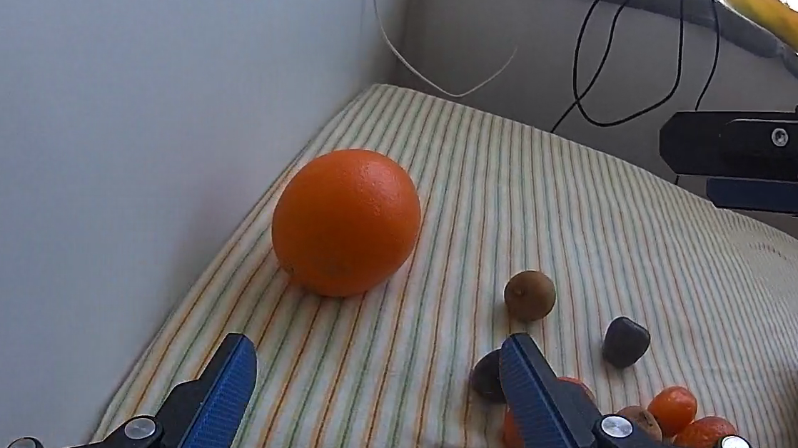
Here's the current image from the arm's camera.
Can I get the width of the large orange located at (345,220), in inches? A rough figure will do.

3 inches

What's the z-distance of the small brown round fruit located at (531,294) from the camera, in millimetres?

200 millimetres

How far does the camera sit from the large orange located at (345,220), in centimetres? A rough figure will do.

18 centimetres

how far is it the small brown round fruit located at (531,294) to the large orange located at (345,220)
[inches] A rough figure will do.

4 inches

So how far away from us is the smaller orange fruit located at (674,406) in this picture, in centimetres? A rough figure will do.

15 centimetres

